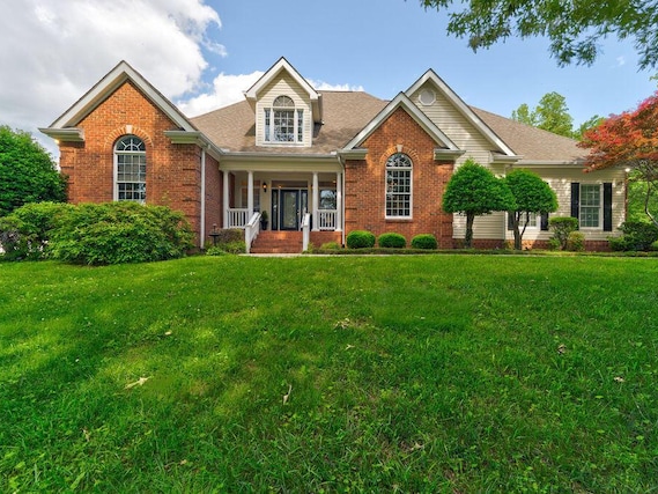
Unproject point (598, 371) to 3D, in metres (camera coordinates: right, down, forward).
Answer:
(2.42, 1.12, 2.93)

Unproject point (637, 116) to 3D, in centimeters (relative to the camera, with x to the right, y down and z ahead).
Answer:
(1200, -508, 1262)

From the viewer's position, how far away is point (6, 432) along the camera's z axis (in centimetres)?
246

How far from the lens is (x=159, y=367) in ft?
10.6

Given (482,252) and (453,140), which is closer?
(482,252)

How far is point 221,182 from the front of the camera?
14.8 metres

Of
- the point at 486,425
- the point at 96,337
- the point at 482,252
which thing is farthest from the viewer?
the point at 482,252

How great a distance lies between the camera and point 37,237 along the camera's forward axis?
9906mm

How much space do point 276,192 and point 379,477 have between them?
15544 mm

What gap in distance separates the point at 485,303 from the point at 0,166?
16364 mm

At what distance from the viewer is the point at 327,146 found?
47.5ft

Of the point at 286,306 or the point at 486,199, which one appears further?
the point at 486,199

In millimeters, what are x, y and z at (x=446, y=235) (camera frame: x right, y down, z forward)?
(4627, -457, 12910)

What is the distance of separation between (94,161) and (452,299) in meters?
12.9

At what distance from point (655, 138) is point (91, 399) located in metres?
18.0

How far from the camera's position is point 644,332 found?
364 centimetres

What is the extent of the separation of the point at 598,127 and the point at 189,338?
58.2ft

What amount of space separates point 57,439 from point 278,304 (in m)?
2.70

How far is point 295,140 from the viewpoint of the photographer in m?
14.5

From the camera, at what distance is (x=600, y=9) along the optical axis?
4564mm

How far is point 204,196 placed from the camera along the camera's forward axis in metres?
12.4

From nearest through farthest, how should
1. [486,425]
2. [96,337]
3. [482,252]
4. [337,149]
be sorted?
1. [486,425]
2. [96,337]
3. [482,252]
4. [337,149]

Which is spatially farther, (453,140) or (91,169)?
(453,140)
